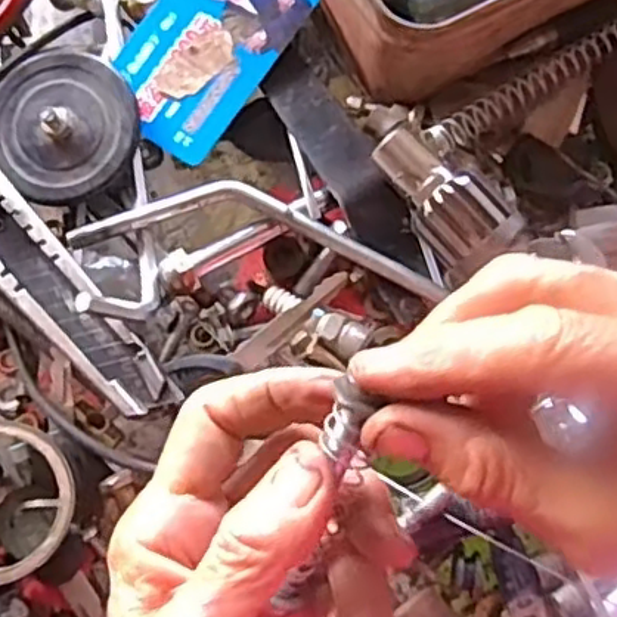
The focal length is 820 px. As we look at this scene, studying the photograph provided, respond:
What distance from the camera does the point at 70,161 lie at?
30.2 cm

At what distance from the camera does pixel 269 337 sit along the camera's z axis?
0.30 metres

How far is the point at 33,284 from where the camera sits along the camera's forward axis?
0.944 ft

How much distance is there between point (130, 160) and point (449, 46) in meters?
0.12

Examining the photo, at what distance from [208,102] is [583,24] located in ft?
0.48

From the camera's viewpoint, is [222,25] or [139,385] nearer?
[139,385]

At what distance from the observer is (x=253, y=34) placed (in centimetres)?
31.4

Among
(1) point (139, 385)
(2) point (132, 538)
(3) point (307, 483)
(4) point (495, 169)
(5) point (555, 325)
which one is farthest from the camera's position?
(4) point (495, 169)

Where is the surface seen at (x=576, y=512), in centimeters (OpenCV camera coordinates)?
(6.3, 4.8, 19.5)

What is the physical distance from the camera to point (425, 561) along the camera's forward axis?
0.934 feet

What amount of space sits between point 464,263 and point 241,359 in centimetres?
8.5

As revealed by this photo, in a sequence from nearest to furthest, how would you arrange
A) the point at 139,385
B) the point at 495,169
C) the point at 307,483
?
the point at 307,483, the point at 139,385, the point at 495,169

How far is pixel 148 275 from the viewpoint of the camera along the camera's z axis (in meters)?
0.30

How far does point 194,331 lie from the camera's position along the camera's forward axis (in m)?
0.31

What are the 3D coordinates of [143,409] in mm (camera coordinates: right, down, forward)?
(-55, 34, 277)

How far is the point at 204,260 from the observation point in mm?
292

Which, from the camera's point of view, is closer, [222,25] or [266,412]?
[266,412]

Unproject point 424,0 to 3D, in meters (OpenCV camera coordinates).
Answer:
(0.040, -0.107, 0.285)

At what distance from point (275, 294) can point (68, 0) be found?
14.8 cm

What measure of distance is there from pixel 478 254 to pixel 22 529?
0.18m

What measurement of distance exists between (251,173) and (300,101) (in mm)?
34

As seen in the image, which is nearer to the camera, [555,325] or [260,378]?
[555,325]

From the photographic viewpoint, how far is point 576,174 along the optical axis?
1.003ft
